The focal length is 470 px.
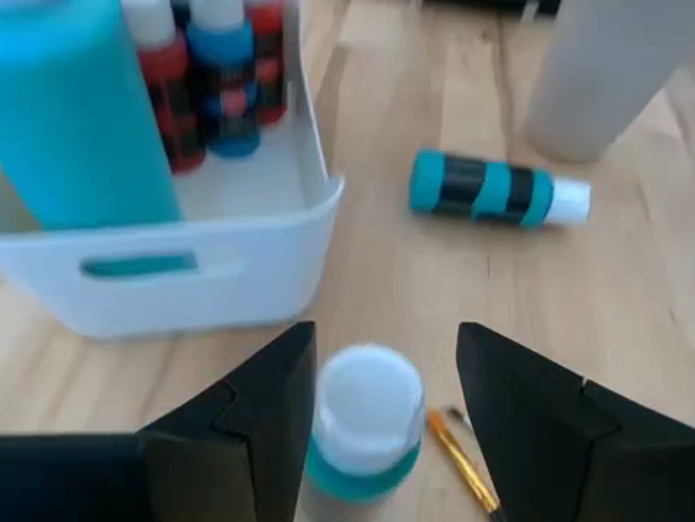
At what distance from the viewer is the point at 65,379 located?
0.202 metres

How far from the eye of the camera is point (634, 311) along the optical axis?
0.252 meters

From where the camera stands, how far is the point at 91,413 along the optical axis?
0.638 feet

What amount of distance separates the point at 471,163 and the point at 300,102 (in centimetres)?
10.6

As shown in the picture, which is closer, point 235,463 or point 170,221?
point 235,463

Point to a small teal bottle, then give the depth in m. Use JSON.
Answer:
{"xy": [362, 425], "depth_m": 0.110}

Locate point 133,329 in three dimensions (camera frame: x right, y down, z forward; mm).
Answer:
(-93, 30, 204)

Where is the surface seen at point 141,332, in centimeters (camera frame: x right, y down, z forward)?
(-9.2, 3.2, 20.8)

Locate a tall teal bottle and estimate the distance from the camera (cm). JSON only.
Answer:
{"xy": [52, 118], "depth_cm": 13.0}

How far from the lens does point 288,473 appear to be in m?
0.080

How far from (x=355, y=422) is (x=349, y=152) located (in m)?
0.227

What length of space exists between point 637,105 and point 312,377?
28.6 cm

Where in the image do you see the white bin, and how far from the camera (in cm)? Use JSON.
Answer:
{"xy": [170, 248], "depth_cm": 16.0}

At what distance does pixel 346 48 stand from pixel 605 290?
273 millimetres

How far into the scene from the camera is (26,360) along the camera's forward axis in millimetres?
206

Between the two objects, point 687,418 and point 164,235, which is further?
point 687,418

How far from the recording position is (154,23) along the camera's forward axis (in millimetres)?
211

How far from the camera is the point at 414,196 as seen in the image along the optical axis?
267 millimetres

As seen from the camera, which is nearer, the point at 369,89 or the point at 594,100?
the point at 594,100

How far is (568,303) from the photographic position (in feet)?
0.824
